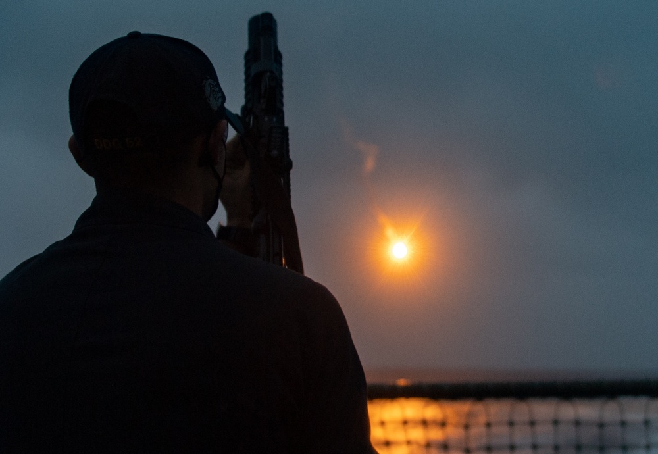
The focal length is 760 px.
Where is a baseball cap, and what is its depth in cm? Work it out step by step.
Pixel: (149, 91)
Edges: (70, 89), (222, 91)
Size in pixels = sqrt((222 - 70)**2 + (91 - 89)**2) = 152 px
True size ~ 19.0 cm
Depth = focal length * true size / size in pixels = 760 * 19.0 / 152 = 95.0 cm
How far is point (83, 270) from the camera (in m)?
0.866
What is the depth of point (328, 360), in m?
0.874
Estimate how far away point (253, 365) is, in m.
0.835
